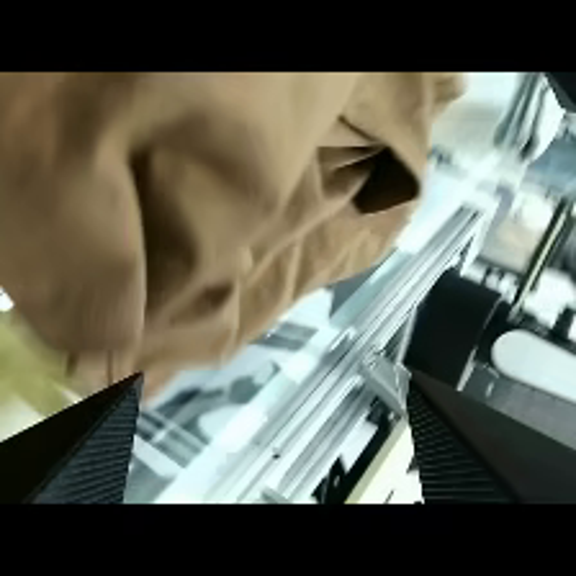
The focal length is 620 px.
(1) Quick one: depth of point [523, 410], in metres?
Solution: Roughly 1.767 m from the viewpoint.
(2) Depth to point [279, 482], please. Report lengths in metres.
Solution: Roughly 0.493 m from the viewpoint.
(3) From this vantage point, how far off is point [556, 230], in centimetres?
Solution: Close to 260.0 cm.
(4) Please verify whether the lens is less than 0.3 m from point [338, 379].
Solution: no
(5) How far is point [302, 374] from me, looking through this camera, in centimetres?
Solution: Looks like 49.0 cm.
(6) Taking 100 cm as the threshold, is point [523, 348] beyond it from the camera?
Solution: no
